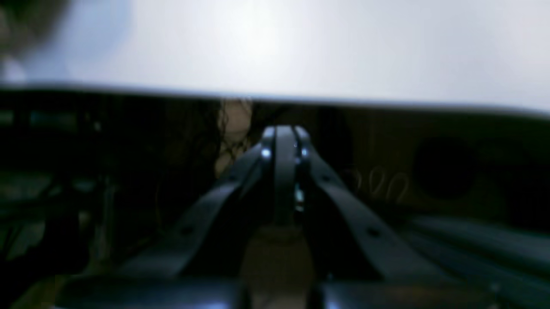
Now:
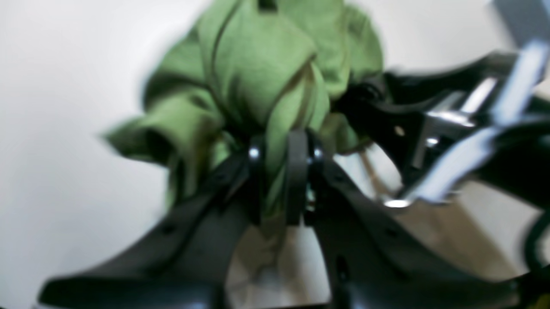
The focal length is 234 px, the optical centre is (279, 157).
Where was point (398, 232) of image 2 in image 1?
on the gripper
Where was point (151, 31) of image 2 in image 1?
out of view
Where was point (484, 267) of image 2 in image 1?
out of view
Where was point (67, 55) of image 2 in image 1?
out of view
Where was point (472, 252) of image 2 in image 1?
out of view
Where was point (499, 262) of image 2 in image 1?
out of view
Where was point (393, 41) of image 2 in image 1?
out of view
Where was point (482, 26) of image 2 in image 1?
out of view
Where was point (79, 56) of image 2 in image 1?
out of view
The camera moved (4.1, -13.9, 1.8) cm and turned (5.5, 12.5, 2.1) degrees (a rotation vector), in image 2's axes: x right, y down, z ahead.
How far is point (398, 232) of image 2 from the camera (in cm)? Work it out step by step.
Match in image 1: it moves with the camera, so can't triangulate
Depth by eye: about 6.2 cm
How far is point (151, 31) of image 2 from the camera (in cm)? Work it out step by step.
Match in image 1: out of view, so can't triangulate
Depth by eye: about 18.4 cm
